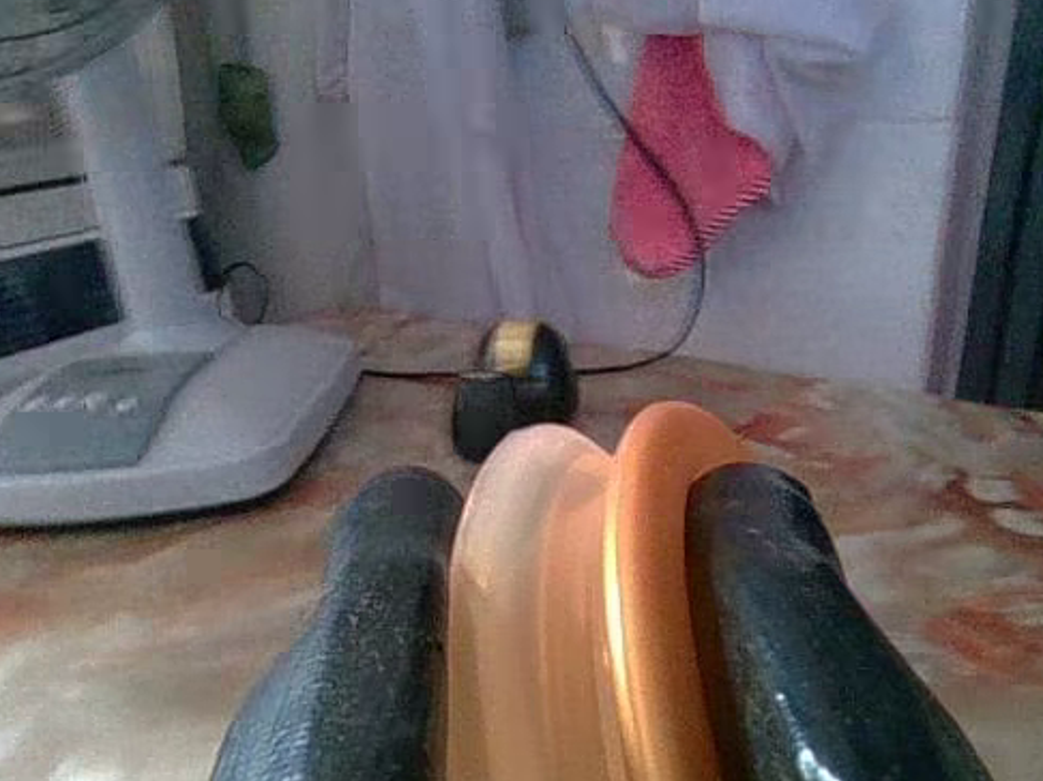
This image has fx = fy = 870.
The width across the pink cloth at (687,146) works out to 11 cm.
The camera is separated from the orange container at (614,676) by 7 cm.
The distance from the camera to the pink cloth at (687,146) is 62 cm.
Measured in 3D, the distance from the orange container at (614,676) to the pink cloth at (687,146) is 61 cm.
